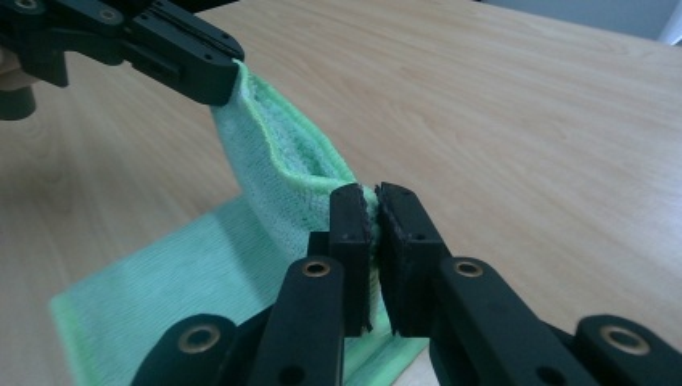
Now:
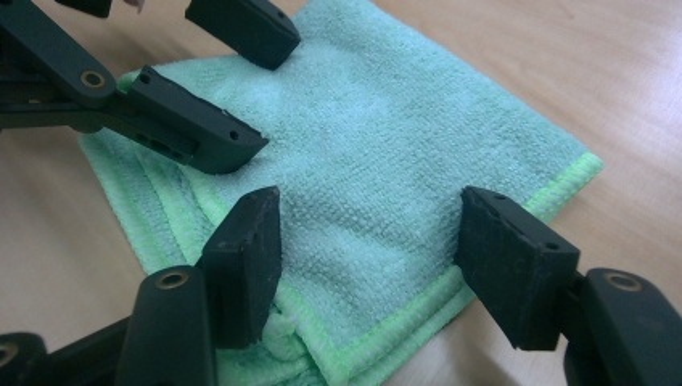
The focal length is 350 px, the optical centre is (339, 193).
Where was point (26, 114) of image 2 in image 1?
moved
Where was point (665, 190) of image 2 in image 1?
[622, 256]
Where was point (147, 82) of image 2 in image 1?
moved
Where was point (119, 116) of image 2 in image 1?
moved
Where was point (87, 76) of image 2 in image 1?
moved
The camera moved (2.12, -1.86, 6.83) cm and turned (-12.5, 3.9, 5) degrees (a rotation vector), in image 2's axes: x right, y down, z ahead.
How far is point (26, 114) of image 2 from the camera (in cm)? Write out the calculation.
Same point in image 1: it moved, so can't triangulate
Estimated depth ≈ 8.3 cm
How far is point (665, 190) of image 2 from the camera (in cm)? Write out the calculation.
Same point in image 1: (622, 256)
Lens distortion: small
Without the rotation = (622, 256) rotated by (12.5, -3.9, -5) degrees = (584, 155)
Shift in x = 584 - 665 = -81 px
Pixels from centre = 584 - 339 = 245 px
Depth = (focal length · move right - pixels from centre · move ahead) / shift = (350 · 2.12 - 245 · 6.83) / (-81) = (742 - 1673.35) / (-81) = -931.35 / (-81) = 11.5 cm
